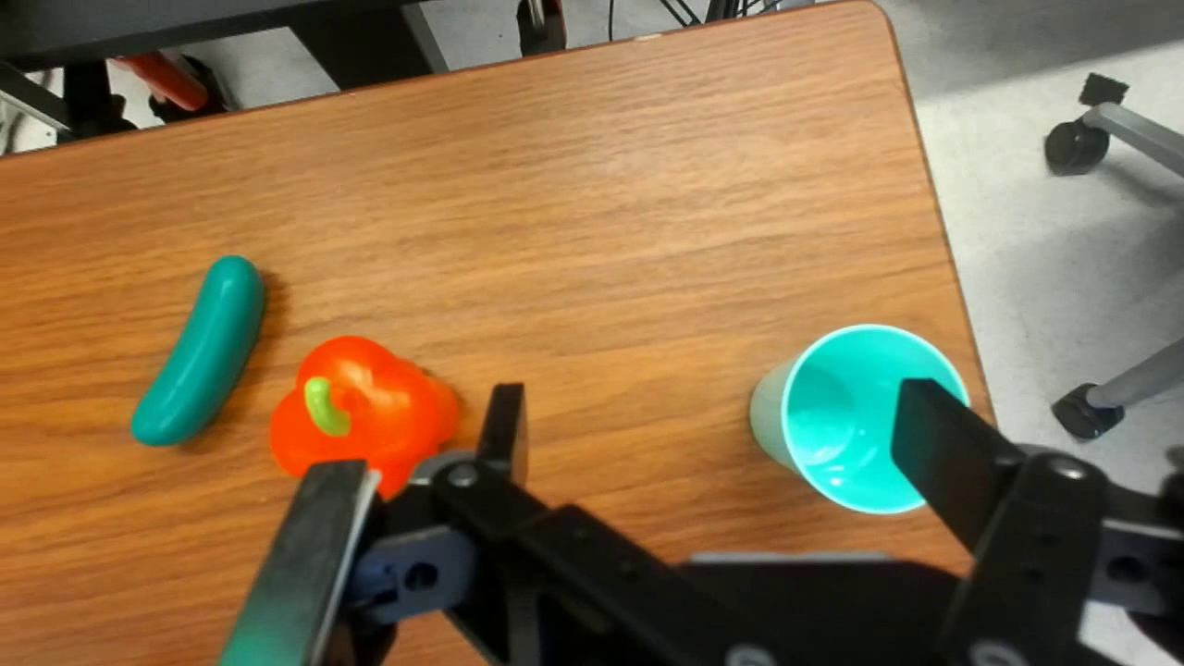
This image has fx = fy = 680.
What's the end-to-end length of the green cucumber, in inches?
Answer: The longest side of the green cucumber is approximately 2.7 inches.
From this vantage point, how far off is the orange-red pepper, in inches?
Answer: In this image, the depth of the orange-red pepper is roughly 7.6 inches.
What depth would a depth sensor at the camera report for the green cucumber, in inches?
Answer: The green cucumber lies at roughly 9.2 inches from the camera.
